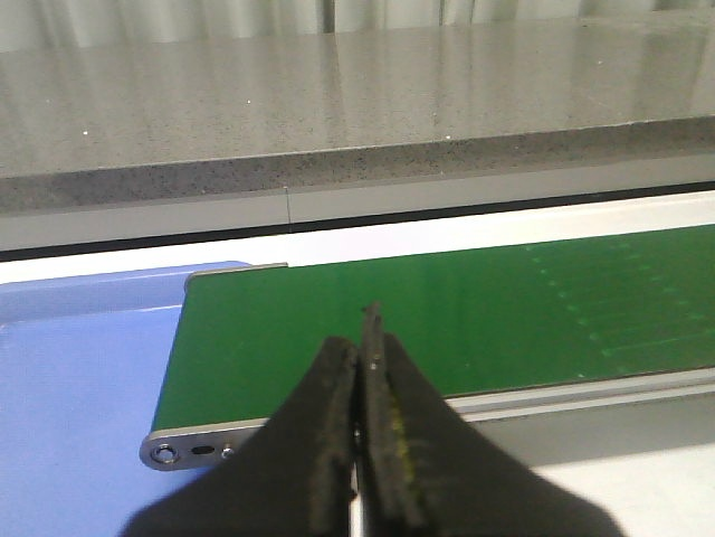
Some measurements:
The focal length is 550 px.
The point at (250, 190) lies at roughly 57.9 cm from the camera.
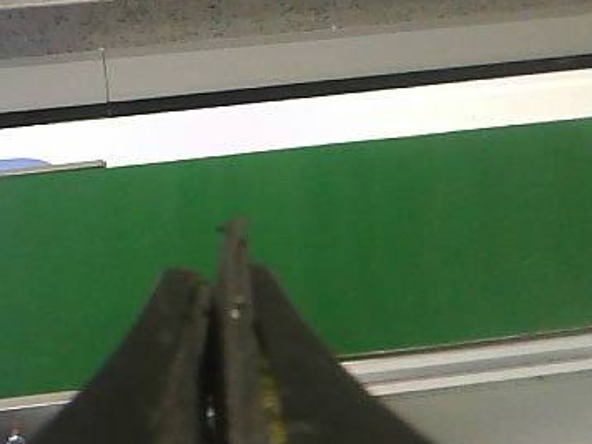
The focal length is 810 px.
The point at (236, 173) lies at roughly 41.9 cm from the camera.
